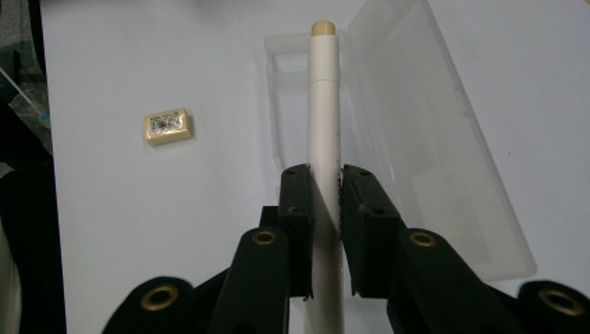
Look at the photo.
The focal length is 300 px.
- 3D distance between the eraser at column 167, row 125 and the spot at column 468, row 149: 20.3 centimeters
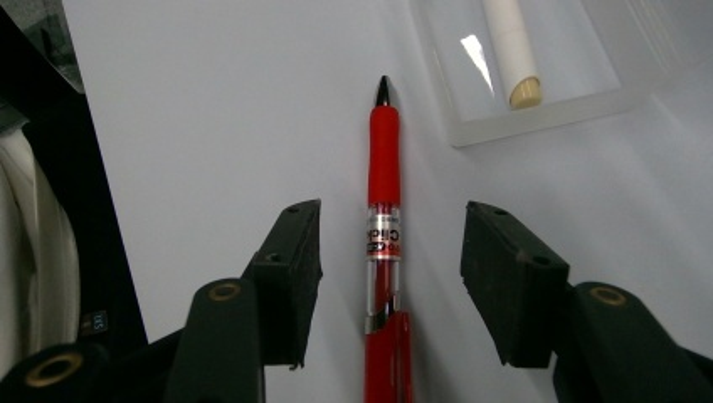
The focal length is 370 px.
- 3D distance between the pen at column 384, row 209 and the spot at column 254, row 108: 7.6 centimeters
